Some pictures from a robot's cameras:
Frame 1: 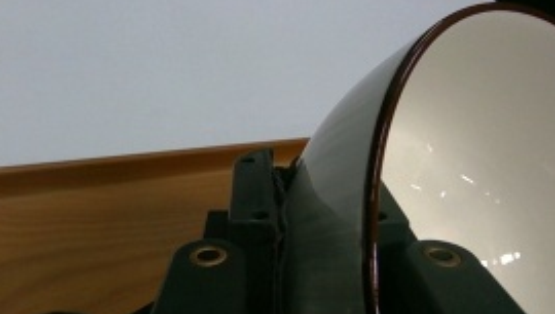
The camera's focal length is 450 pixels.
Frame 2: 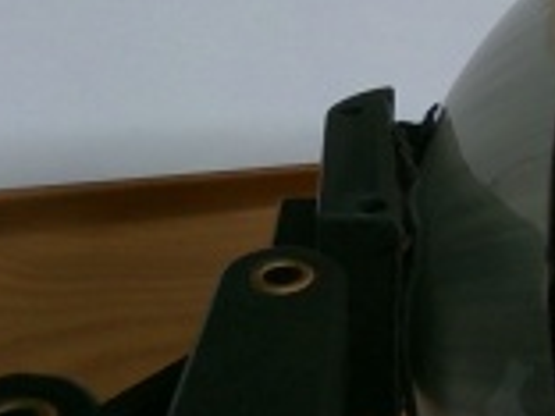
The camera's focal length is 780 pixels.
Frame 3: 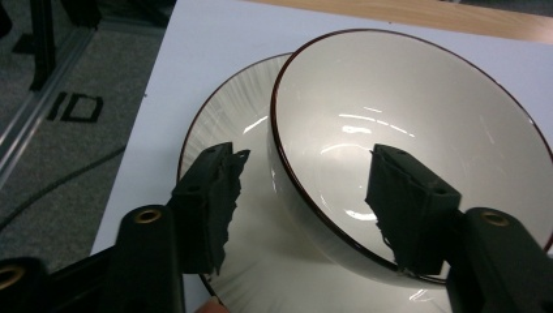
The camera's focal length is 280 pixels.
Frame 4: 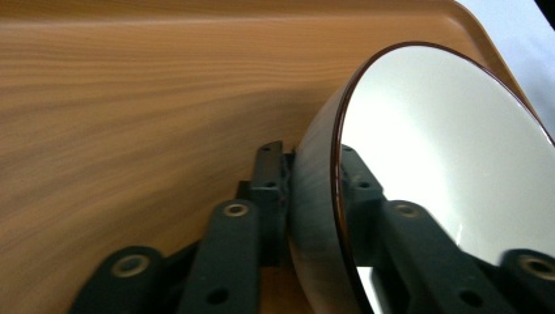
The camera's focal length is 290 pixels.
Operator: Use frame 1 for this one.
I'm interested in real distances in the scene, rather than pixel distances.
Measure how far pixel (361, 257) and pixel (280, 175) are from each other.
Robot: The distance is about 4.1 cm.
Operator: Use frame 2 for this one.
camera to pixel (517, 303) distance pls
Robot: About 7.6 cm from the camera.
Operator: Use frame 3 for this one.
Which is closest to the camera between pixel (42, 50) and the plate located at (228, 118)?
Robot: Going with the plate located at (228, 118).
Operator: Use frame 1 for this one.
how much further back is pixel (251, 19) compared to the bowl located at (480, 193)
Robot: Around 13.3 cm, I think.
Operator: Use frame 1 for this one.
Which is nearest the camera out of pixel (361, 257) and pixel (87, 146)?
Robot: Pixel (361, 257) is nearer the lens.
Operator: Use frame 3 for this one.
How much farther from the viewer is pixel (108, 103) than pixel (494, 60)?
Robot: Looks like 67.5 cm.
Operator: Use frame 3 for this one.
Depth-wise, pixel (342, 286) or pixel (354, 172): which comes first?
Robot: That's pixel (342, 286).
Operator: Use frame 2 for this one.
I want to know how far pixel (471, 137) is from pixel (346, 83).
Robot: Around 18.6 cm.
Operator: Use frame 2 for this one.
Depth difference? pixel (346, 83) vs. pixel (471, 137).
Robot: My estimate is 18.2 cm.
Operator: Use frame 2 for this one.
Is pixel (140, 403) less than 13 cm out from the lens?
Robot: Yes
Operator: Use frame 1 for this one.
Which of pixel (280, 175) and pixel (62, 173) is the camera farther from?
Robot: My answer is pixel (62, 173).
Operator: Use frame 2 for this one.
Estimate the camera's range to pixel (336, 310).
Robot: Looks like 7.0 cm.
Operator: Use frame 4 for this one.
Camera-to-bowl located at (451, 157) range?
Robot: Looks like 16.8 cm.
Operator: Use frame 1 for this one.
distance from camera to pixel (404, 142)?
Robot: About 17.0 cm.
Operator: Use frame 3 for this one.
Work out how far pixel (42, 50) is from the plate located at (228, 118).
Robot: My estimate is 112.0 cm.
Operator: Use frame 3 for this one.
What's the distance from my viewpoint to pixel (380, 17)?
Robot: 30.6 cm from the camera.
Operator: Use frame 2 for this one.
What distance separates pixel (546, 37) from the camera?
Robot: Roughly 8.5 cm.
